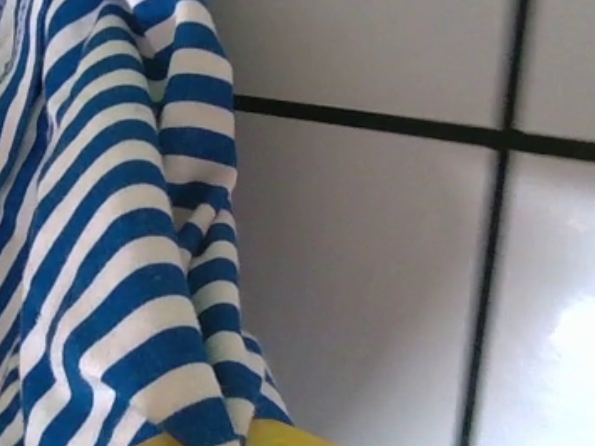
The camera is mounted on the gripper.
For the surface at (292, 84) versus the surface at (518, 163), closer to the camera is the surface at (518, 163).
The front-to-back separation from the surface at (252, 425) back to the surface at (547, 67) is 37 mm.
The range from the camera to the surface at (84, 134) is 104 mm.
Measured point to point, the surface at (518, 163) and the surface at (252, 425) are 75 mm apart.
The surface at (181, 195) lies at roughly 112 mm from the camera.
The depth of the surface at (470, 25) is 127 mm.
